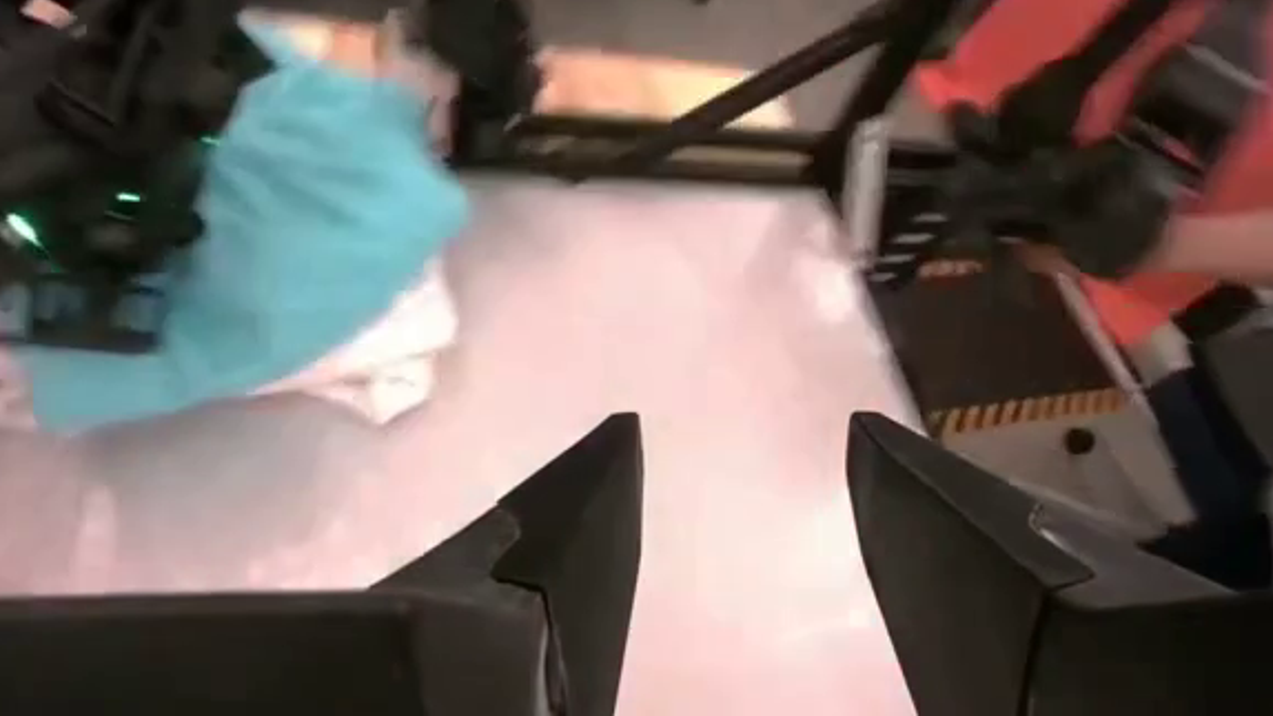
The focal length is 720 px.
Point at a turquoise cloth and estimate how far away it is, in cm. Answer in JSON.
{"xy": [333, 205], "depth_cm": 47.7}
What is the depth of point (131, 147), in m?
0.290
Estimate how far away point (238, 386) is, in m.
0.439
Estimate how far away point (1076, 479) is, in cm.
189.0
